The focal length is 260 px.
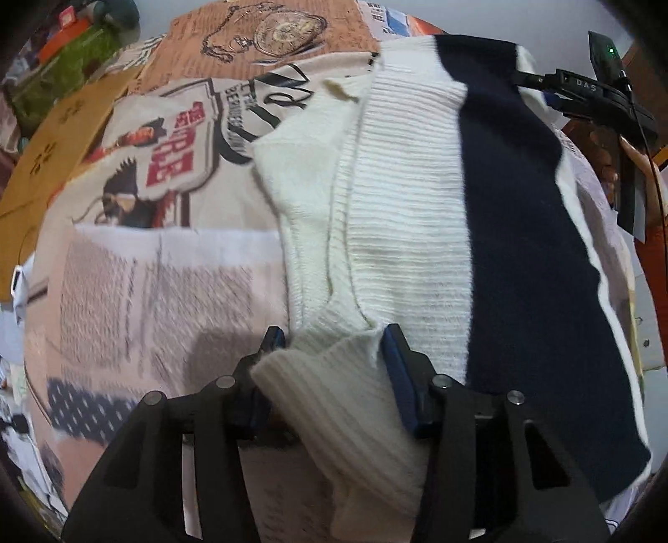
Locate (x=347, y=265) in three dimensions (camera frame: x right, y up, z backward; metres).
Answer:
(0.006, 0.002, -0.123)

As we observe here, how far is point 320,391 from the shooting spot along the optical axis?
80mm

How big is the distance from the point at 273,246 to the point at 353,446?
0.099 meters

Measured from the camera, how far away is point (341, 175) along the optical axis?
138mm

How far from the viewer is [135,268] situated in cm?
12.1

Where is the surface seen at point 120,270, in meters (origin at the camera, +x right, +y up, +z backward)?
(-0.132, 0.000, -0.117)

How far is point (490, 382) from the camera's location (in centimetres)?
9.9

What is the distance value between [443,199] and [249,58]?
38.4 centimetres

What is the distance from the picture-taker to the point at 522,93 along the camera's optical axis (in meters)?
0.164

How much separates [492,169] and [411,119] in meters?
0.063

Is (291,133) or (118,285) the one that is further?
(291,133)

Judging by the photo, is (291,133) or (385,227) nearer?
(385,227)

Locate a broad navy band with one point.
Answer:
(418,209)

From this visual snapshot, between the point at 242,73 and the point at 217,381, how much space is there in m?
0.391

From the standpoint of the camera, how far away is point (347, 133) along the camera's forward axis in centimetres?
15.0

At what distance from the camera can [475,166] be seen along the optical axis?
137 millimetres

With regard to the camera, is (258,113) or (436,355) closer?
(436,355)

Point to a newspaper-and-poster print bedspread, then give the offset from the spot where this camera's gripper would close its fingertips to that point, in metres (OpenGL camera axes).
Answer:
(167, 272), offset (-0.094, 0.034, 0.008)

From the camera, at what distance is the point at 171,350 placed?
0.109 metres
